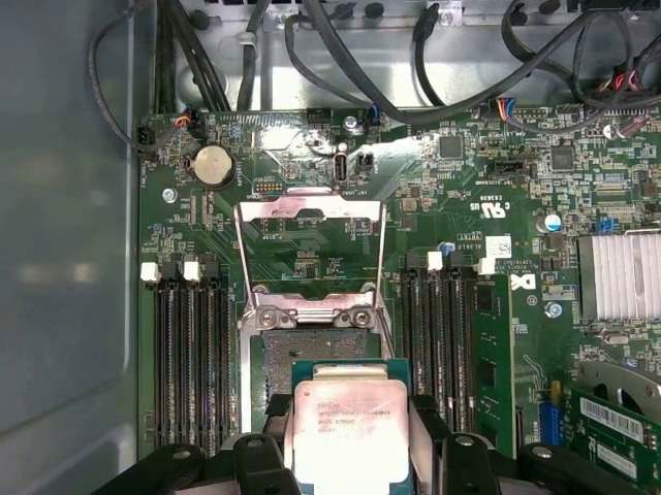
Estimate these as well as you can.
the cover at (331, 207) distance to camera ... 8.1in.
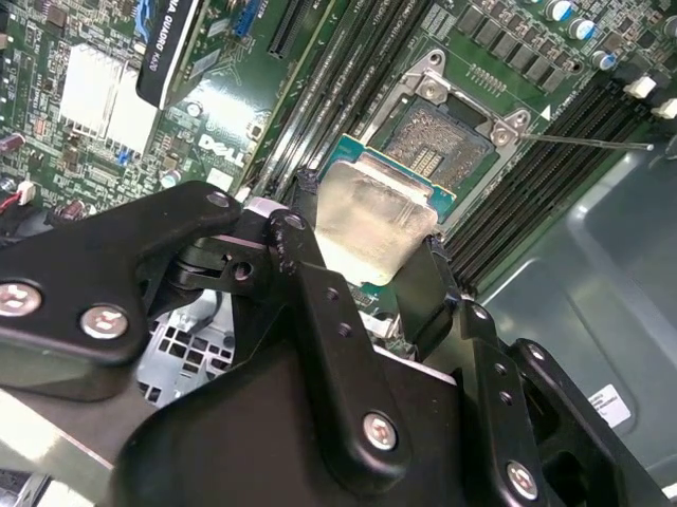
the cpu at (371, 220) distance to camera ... 5.7in.
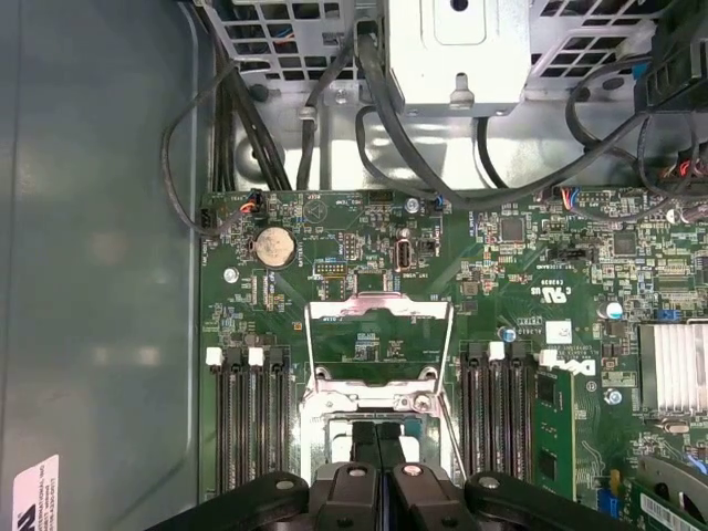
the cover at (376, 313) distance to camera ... 9.0in.
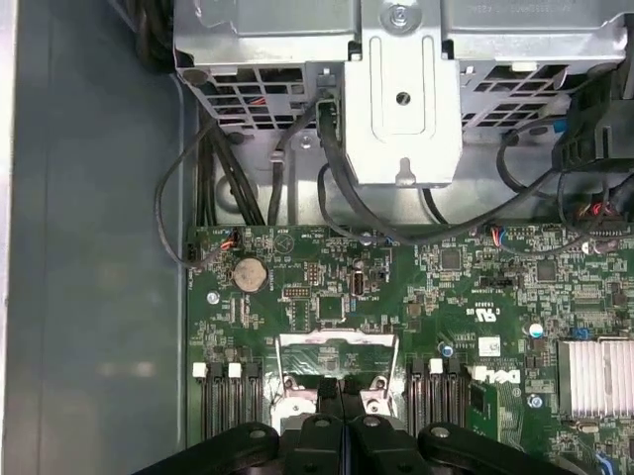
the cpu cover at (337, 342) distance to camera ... 9.4in.
